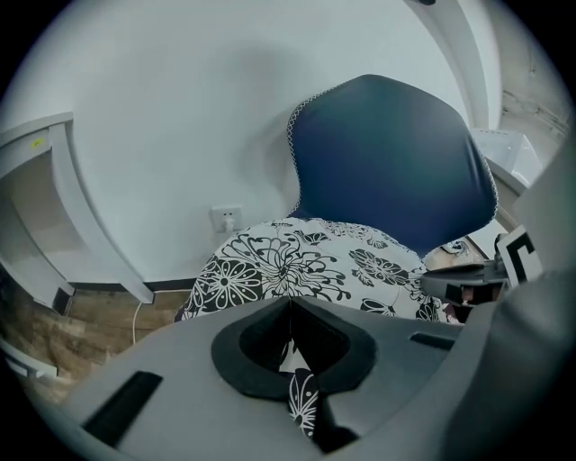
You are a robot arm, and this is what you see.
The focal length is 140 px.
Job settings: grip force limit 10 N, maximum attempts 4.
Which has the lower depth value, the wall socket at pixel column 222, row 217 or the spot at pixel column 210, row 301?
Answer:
the spot at pixel column 210, row 301
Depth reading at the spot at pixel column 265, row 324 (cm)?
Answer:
7.1 centimeters
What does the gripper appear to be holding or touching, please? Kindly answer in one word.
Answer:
Fabric
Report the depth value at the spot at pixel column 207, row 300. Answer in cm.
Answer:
11.6 centimeters
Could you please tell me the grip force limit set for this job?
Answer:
10 N
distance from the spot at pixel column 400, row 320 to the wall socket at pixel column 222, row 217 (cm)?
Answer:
41.0 centimeters
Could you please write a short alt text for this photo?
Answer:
A wrist camera view of a gripper in front of a dark blue chair with black-and-white floral fabric on it.
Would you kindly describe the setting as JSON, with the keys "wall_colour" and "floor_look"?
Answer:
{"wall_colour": "white", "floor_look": "brown wood"}
